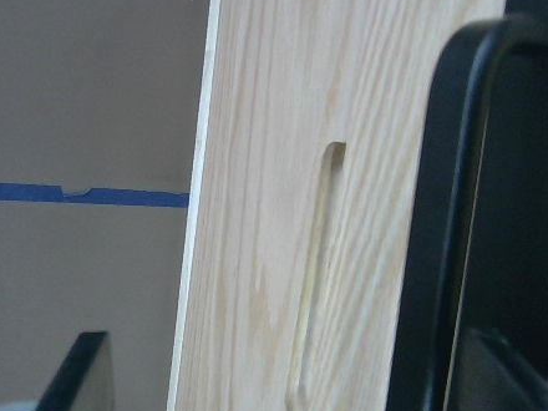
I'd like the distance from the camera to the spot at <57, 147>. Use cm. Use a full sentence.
In this image, the depth of the spot at <57, 147> is roughly 32.0 cm.
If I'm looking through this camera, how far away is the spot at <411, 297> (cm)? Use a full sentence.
Measured from the camera, the spot at <411, 297> is 14.3 cm away.
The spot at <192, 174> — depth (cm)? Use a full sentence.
The spot at <192, 174> has a depth from the camera of 35.9 cm.
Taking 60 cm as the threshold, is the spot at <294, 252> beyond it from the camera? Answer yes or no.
No
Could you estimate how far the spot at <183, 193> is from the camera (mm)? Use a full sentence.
The spot at <183, 193> has a depth from the camera of 362 mm.
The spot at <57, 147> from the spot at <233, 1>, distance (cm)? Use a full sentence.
Measured in 3D, the distance from the spot at <57, 147> to the spot at <233, 1> is 12.6 cm.
